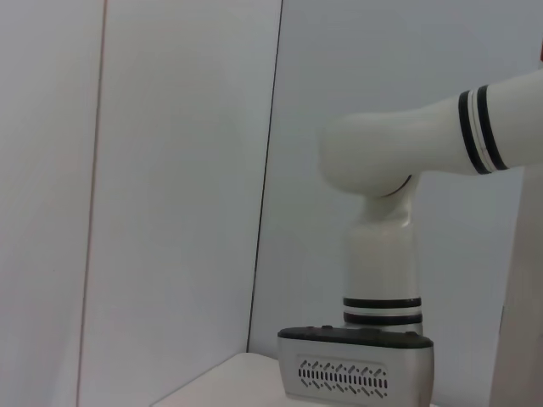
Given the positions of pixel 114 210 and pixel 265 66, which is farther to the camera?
pixel 265 66

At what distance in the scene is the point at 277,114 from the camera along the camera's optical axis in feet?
2.75

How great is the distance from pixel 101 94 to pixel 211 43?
202 mm

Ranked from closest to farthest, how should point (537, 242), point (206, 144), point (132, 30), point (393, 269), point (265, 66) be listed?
point (393, 269) < point (132, 30) < point (206, 144) < point (265, 66) < point (537, 242)

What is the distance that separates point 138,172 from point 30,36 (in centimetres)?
18.3

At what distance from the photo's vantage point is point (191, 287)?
0.71 metres

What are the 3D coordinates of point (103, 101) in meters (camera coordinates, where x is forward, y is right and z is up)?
(0.521, -0.162, 0.105)

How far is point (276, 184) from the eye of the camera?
0.85 metres

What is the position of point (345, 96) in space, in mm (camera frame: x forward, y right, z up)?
(796, 123, 169)

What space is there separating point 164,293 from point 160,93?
248mm

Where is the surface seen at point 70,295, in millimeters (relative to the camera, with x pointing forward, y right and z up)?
(520, -195, -89)

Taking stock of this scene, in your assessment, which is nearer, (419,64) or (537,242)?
(419,64)

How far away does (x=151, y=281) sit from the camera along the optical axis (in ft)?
2.06

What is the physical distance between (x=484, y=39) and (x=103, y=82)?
0.52m

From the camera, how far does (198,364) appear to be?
75.7 centimetres

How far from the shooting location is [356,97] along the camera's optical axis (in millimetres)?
790

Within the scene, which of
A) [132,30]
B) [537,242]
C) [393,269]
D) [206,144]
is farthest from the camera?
[537,242]

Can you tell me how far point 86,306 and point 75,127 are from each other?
0.18 meters

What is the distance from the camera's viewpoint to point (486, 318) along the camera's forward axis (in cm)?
75.5

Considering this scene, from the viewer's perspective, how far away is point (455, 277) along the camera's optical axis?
766mm

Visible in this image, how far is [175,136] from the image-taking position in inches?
24.70

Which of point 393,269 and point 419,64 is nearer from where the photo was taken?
point 393,269

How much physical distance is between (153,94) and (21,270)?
23.6 centimetres
